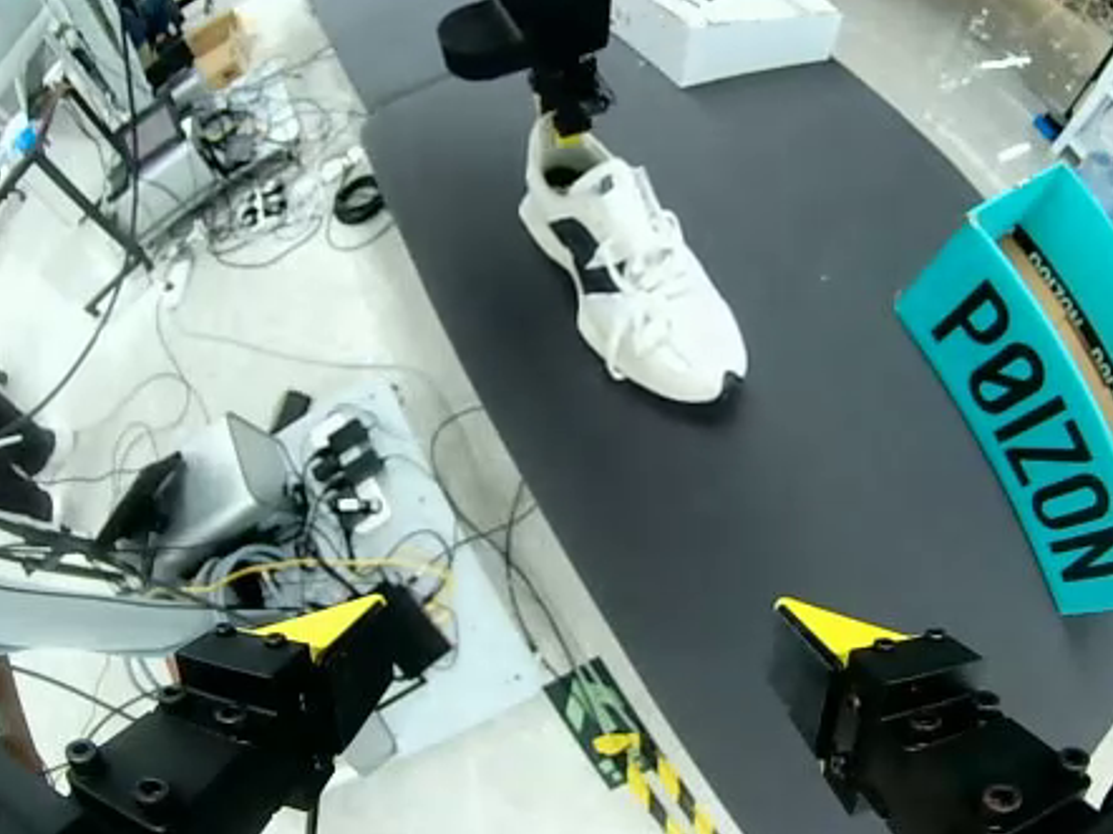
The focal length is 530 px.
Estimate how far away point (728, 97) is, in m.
0.585
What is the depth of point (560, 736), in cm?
103.6
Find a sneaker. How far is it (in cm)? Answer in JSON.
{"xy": [643, 280], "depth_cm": 41.2}
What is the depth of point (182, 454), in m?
0.902
